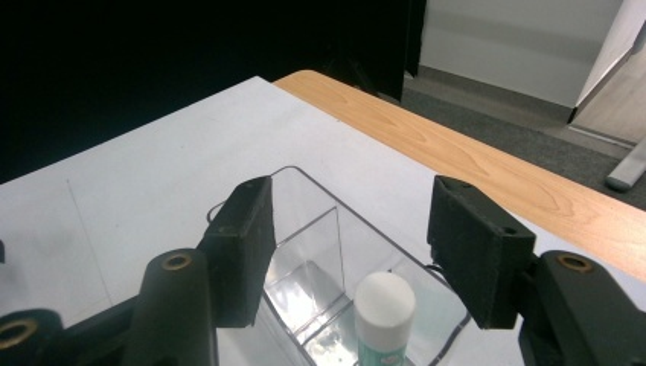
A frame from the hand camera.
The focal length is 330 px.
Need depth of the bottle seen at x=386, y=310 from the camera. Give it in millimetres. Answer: approximately 137 millimetres
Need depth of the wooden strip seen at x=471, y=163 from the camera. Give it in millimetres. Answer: approximately 365 millimetres
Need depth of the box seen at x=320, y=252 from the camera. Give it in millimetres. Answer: approximately 201 millimetres
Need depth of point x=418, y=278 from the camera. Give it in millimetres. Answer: approximately 152 millimetres
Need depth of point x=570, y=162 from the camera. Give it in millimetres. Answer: approximately 1272 millimetres
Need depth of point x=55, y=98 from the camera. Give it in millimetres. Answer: approximately 653 millimetres
